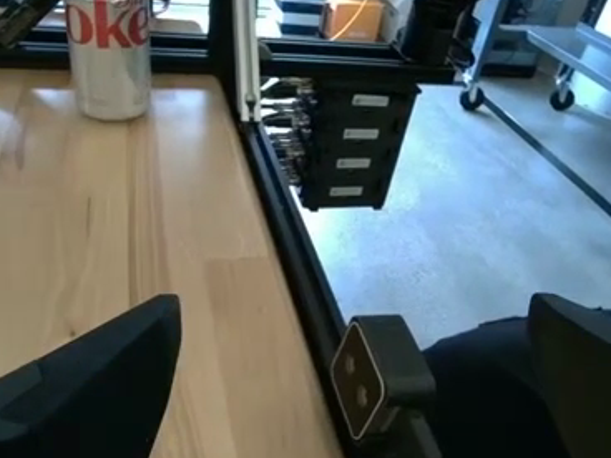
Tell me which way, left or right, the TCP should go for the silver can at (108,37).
left
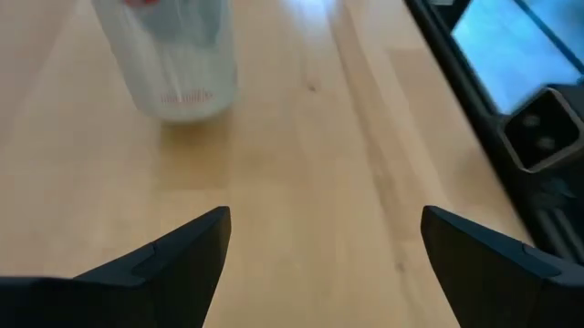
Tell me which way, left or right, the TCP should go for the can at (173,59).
left
